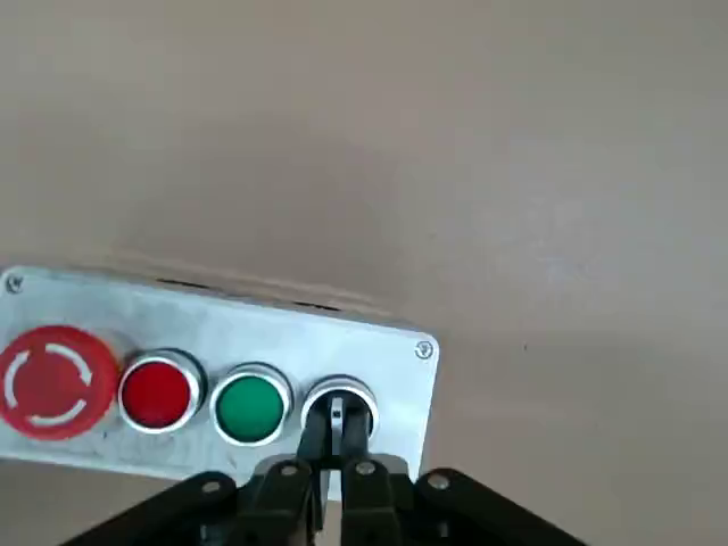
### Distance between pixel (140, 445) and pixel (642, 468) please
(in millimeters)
263 millimeters

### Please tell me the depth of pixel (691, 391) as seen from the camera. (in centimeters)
25.2 centimeters

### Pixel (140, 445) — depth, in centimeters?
16.4 centimeters

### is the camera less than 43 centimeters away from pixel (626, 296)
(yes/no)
yes

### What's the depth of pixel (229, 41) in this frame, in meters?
0.229 meters

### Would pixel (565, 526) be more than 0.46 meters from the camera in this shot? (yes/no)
no

